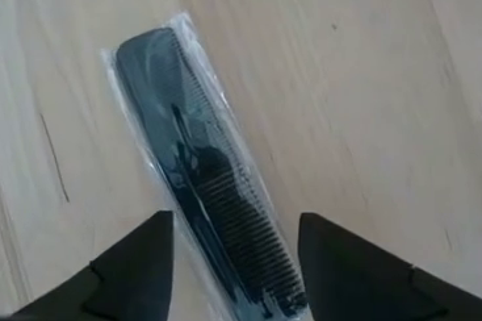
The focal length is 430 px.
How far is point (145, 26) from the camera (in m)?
0.17
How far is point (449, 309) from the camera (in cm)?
6.2
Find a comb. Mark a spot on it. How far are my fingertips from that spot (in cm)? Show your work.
Where the fingertips would meet: pixel (241, 231), depth ≈ 10.9 cm
Comb: pixel (204, 171), depth ≈ 16.9 cm
Forward = object depth - fingertip depth = 16.9 - 10.9 = 6.0 cm
Right of the fingertips ≈ -0.9 cm
Down from the fingertips ≈ -1.3 cm
Distance = √(forward² + right² + down²) = √(6.0² + (-0.9)² + (-1.3)²) = 6.2 cm
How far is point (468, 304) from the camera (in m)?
0.06
